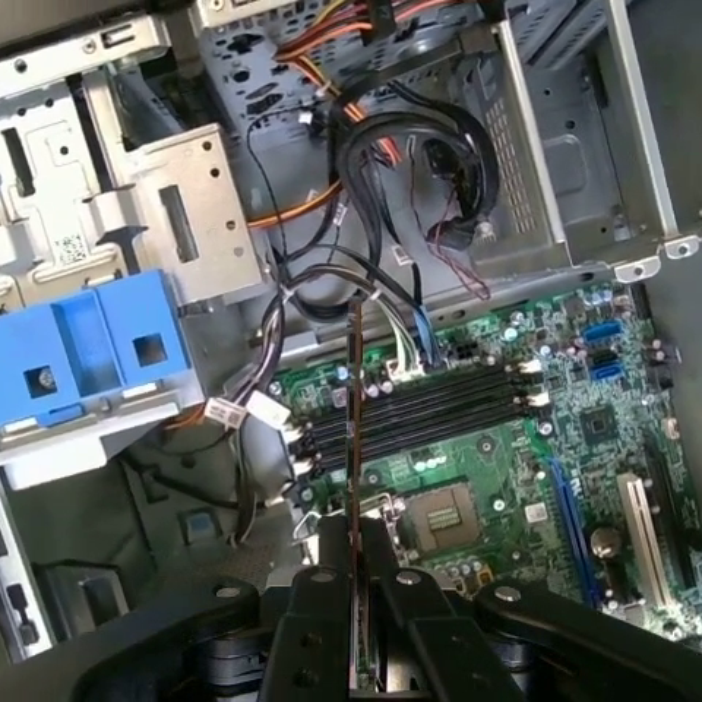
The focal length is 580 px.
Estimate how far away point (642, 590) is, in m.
0.369
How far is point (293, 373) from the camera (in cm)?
36.4
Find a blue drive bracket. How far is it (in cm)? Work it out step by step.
Pixel: (107, 340)
Endpoints: (56, 300), (87, 401)
Apparent span = √((87 − 56)² + (401 − 300)²) = 106 px
True span ≈ 3.9 cm
Distance from the camera = focal length × true span ÷ apparent span = 580 × 3.9 ÷ 106 = 21.3 cm
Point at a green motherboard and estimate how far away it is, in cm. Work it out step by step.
Pixel: (552, 481)
Endpoints: (368, 510), (682, 454)
Apparent span = √((682 − 368)² + (510 − 454)²) = 319 px
True span ≈ 20.3 cm
Distance from the camera = focal length × true span ÷ apparent span = 580 × 20.3 ÷ 319 = 36.9 cm
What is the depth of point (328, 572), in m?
0.122
